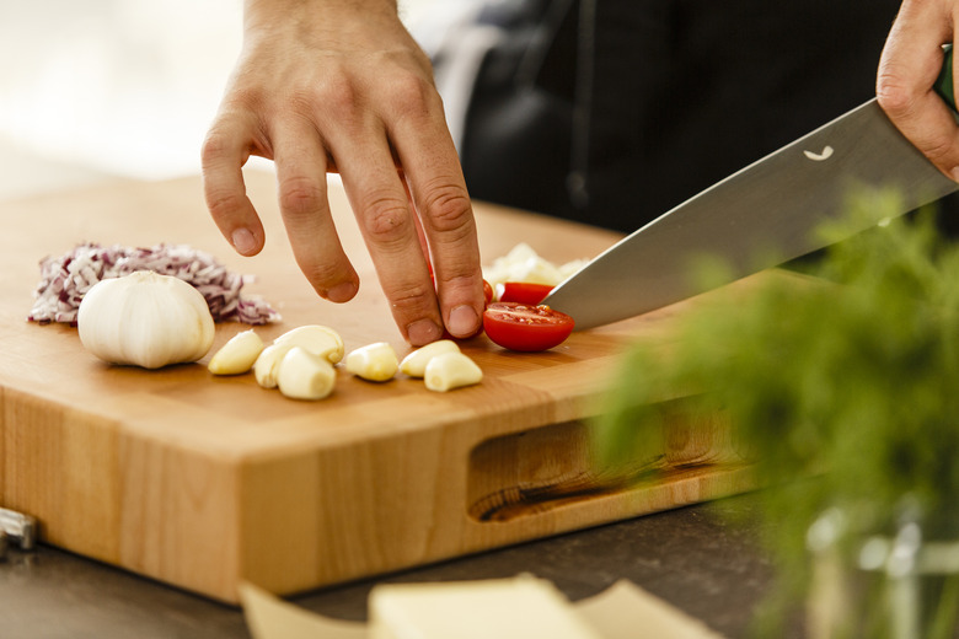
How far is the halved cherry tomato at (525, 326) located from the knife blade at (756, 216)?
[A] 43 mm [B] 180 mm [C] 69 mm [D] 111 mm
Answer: [D] 111 mm
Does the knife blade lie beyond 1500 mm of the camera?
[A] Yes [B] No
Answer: [B] No
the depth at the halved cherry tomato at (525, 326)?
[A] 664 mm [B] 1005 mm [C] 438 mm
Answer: [A] 664 mm
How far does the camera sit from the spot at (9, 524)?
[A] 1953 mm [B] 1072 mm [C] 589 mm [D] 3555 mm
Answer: [C] 589 mm
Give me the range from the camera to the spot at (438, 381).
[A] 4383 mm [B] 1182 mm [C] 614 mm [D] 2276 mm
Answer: [C] 614 mm
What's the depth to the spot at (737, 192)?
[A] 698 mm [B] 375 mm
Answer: [A] 698 mm
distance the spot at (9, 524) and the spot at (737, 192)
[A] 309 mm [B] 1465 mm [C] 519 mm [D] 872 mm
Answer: [A] 309 mm
